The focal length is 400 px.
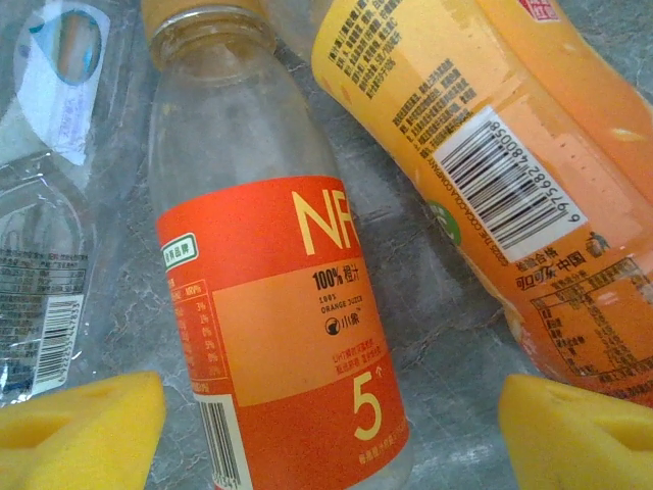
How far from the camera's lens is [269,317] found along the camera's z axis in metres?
0.09

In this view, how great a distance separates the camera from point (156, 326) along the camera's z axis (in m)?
0.16

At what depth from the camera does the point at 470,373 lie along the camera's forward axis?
0.14 metres

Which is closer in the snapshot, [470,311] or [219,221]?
[219,221]

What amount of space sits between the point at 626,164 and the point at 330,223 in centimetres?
6.8

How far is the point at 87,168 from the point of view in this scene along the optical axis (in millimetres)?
162

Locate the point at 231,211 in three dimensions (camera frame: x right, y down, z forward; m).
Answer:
(-0.024, -0.007, 0.096)

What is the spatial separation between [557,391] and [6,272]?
0.476 ft

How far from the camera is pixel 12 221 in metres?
0.12

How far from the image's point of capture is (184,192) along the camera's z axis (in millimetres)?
103

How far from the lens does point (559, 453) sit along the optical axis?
7.0 centimetres

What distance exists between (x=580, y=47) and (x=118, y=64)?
163 millimetres

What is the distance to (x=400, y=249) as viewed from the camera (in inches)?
5.84

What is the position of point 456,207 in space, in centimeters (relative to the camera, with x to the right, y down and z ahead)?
(3.2, -0.9, 10.2)

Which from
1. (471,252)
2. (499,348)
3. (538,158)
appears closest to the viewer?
(538,158)

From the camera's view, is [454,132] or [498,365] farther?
[498,365]

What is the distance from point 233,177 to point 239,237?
16 millimetres

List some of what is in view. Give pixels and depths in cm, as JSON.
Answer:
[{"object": "orange-label bottle", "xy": [275, 306], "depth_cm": 9.4}]
